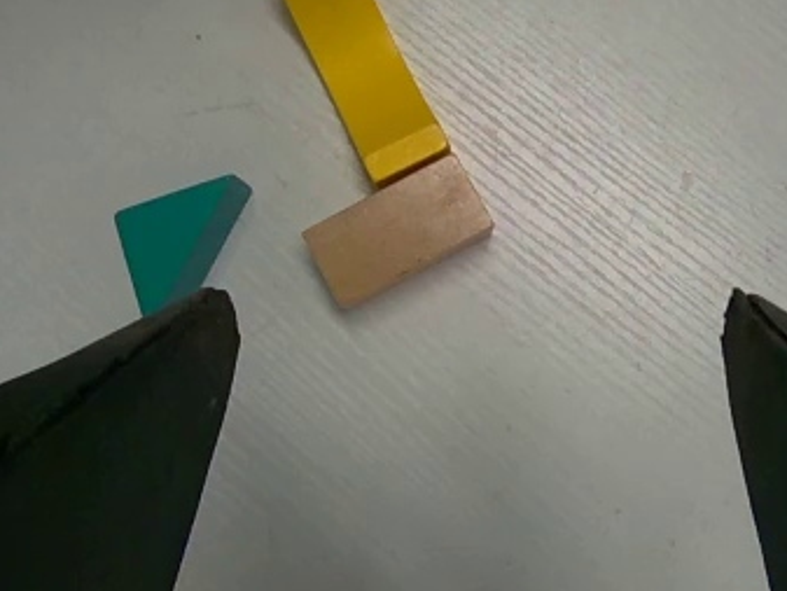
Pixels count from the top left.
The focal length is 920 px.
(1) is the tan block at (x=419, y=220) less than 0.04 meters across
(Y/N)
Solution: Y.
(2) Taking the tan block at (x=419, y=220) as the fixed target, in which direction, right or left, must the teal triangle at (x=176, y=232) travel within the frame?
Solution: right
